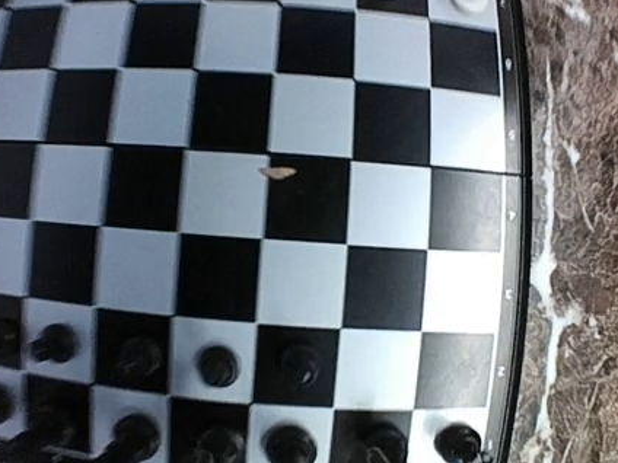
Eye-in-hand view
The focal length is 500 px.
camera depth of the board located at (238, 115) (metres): 0.19
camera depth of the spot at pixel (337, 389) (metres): 0.18
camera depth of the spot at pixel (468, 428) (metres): 0.18
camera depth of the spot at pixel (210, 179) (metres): 0.19
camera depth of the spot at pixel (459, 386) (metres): 0.19
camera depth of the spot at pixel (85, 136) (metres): 0.18
